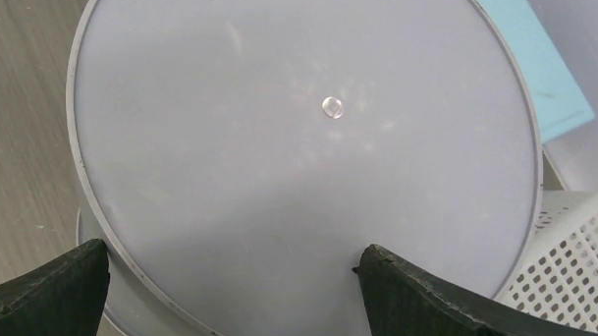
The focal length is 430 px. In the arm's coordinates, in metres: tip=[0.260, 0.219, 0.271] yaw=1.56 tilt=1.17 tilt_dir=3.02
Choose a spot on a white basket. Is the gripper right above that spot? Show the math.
White basket: pixel (585, 285)
Where the gripper would land: (232, 254)
Error right in the image ≈ 0.366 m
Error up in the image ≈ 0.011 m (measured parallel to the ground, though from here the point appears below the landing spot)
Image right, in the arm's axes = (cos(yaw), sin(yaw)) = (cos(1.56), sin(1.56)) = (0.011, 1.000)
Image up, in the arm's axes = (-sin(yaw), cos(yaw)) = (-1.000, 0.011)
Move = error right × image right + error up × image up = 0.366 × (0.011, 1.000) + 0.011 × (-1.000, 0.011) = (-0.007, 0.366) m
Goal = tip + move = (0.260, 0.219) + (-0.007, 0.366) = (0.253, 0.585) m
Length of the move = √((-0.007)² + 0.366²) = 0.366 m
Lined up (within 0.02 m)? 0.366 ≥ 0.02, so no
